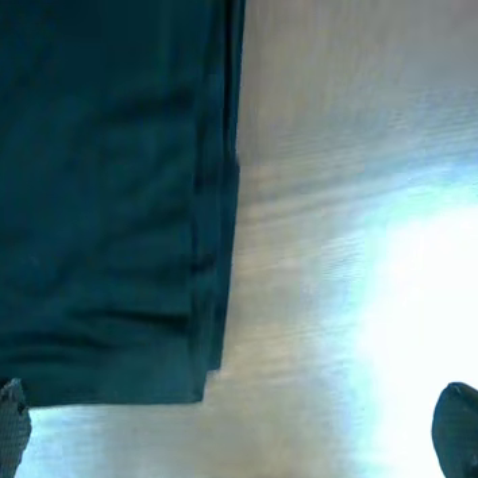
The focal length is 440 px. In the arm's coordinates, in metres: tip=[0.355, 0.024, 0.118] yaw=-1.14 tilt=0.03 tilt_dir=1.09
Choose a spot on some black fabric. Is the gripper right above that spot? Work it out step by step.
Black fabric: at (20, 168)
Where the gripper would land: (238, 203)
Offset right in the image ≈ -0.110 m
Offset up in the image ≈ 0.017 m
Image right, in the arm's axes = (cos(yaw), sin(yaw)) = (cos(-1.14), sin(-1.14)) = (0.418, -0.909)
Image up, in the arm's axes = (-sin(yaw), cos(yaw)) = (0.909, 0.418)
Move = offset right * image right + offset up * image up = -0.110 * (0.418, -0.909) + 0.017 * (0.909, 0.418) = (-0.031, 0.107) m
Goal = tip + move = (0.355, 0.024) + (-0.031, 0.107) = (0.324, 0.131) m
Length of the move = sqrt((-0.031)^2 + 0.107^2) = 0.111 m
Lined up (within 0.02 m)? 0.111 >= 0.02, so no
